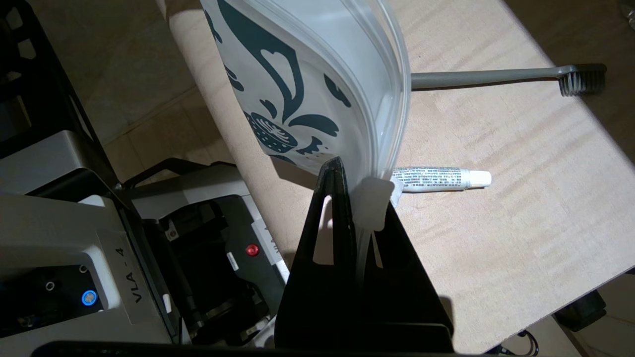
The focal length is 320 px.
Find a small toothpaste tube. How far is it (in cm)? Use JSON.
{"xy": [436, 179], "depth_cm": 18.7}
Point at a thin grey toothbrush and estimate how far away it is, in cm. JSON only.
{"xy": [486, 78], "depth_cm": 20.1}
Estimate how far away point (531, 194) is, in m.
0.189
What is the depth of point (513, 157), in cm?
19.4
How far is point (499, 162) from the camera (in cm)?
19.4
